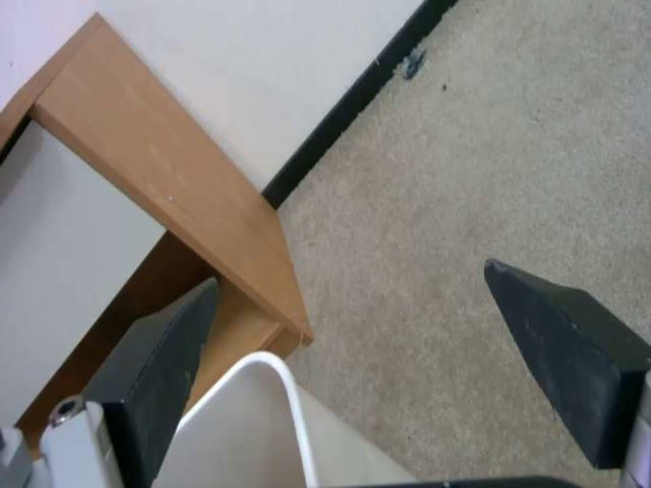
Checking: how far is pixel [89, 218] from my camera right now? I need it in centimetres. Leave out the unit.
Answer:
38.0
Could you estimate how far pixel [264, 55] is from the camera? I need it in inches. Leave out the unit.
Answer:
27.7
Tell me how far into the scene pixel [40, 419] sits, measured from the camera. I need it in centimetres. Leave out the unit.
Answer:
53.8
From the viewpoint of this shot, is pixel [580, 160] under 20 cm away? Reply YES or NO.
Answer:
NO
